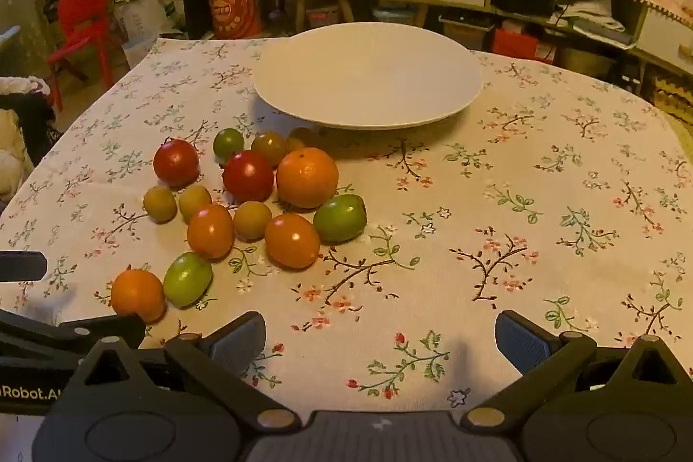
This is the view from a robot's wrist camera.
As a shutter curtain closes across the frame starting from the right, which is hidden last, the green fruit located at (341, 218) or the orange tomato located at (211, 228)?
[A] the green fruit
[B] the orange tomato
[B] the orange tomato
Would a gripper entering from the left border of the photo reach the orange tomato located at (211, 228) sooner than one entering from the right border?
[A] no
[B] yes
[B] yes
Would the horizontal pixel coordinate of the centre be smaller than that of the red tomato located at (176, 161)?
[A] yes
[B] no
[B] no
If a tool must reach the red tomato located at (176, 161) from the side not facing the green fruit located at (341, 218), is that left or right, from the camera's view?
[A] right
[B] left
[B] left
